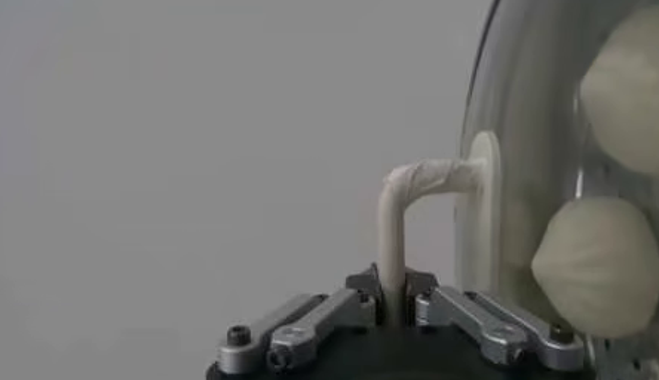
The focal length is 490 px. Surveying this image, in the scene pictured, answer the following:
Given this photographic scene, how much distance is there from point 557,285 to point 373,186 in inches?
11.06

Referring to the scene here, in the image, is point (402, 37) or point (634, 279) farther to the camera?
point (402, 37)

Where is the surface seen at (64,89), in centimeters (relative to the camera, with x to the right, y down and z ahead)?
(-27.6, -10.5, 52.2)

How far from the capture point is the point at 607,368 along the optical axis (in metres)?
0.259

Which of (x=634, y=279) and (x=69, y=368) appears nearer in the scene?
(x=634, y=279)

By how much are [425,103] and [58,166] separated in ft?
1.269

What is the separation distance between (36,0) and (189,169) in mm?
244

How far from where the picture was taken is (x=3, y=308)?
0.517 meters

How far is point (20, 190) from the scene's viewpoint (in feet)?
1.707

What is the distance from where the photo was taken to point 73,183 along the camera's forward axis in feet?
1.701

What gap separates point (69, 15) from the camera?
52.2cm

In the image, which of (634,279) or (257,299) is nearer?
(634,279)

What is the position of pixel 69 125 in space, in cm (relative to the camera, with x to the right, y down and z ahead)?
(-27.0, -6.8, 52.1)

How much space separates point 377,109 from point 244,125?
141 millimetres

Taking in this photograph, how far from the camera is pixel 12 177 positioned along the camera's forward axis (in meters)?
0.521

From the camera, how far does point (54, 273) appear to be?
0.516m

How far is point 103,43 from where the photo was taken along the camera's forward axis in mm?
521

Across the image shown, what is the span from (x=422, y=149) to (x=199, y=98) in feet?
0.785

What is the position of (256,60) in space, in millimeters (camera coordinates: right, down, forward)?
(-77, -137, 516)

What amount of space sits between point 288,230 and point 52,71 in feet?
0.981

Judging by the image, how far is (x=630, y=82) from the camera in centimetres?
18.5
